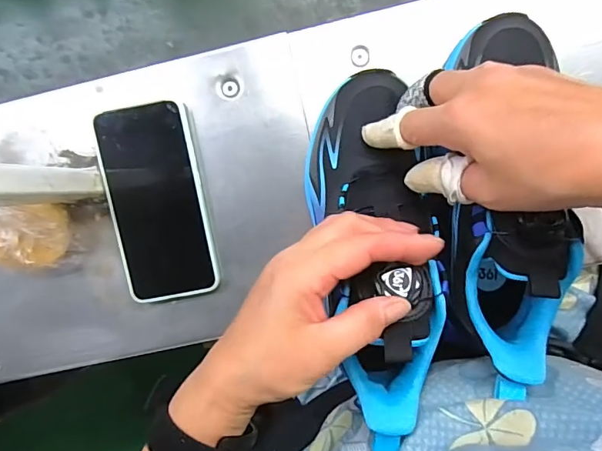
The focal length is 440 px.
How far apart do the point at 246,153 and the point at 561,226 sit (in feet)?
0.779

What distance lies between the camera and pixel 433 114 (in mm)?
233

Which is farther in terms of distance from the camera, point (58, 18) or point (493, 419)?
point (58, 18)

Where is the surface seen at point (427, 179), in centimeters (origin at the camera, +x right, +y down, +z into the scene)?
(7.5, -2.7, 26.1)

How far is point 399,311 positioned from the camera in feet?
0.796

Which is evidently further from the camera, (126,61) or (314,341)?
(126,61)

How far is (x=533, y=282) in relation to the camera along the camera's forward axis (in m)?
0.240

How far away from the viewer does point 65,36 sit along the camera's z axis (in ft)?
1.270

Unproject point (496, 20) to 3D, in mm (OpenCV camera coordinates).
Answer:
(135, -142, 307)

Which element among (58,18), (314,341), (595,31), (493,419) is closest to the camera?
(314,341)

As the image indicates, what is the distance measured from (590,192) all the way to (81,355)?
40.5 cm

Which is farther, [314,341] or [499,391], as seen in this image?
[499,391]

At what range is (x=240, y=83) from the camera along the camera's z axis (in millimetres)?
364

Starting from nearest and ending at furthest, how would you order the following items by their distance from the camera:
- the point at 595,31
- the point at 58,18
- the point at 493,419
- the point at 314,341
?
the point at 314,341, the point at 493,419, the point at 595,31, the point at 58,18

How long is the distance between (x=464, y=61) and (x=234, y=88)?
0.178 m

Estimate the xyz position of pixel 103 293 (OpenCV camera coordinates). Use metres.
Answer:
(-0.173, 0.060, 0.387)

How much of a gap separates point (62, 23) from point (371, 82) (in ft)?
0.915

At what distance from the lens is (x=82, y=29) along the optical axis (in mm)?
385

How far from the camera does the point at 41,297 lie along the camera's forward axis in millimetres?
390

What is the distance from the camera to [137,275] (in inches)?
14.72

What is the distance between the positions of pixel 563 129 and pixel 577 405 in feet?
0.553

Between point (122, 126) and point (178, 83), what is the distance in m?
0.057

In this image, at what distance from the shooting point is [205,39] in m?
0.379
